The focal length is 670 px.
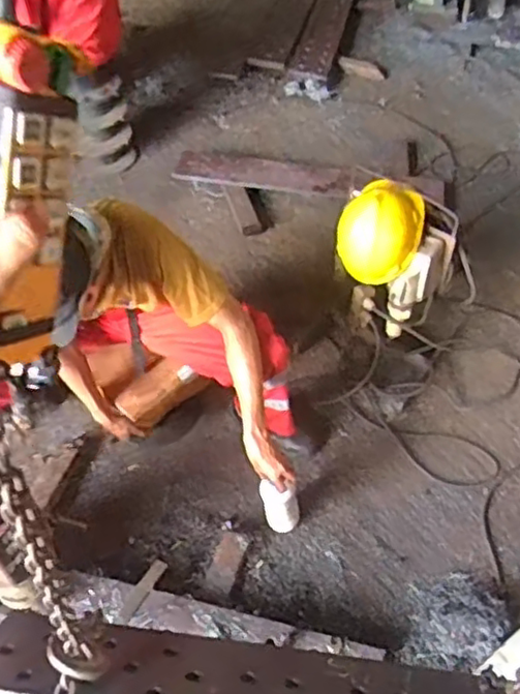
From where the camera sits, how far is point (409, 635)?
63.79 inches

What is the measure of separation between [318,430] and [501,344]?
32.28 inches

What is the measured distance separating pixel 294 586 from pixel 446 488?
552mm

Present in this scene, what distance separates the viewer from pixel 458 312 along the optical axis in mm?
2294

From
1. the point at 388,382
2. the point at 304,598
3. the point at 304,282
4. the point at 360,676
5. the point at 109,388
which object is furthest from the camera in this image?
the point at 304,282

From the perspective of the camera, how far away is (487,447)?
204.1 centimetres

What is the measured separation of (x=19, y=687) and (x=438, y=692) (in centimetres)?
73.6

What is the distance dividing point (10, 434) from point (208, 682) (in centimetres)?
118.6

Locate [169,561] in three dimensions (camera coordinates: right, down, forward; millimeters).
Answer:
(-242, 580, 1791)

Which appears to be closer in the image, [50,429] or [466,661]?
[466,661]

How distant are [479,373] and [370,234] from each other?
684mm

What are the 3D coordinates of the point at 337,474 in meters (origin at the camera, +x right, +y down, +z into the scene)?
(0.234, 0.384, 1.972)

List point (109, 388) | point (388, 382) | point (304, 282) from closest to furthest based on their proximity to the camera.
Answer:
point (109, 388) < point (388, 382) < point (304, 282)

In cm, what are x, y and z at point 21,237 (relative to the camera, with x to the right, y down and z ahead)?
(-12.2, -5.4, 37.5)

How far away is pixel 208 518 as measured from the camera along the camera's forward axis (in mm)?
1881

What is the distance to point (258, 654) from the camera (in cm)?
122.3

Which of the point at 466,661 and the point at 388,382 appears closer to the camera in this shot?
the point at 466,661

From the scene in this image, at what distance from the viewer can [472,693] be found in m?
1.143

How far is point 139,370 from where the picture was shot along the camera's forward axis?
6.286 ft

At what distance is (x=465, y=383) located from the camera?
215.9 centimetres

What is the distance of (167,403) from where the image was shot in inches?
76.76

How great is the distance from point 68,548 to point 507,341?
5.350 ft

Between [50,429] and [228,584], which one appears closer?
[228,584]
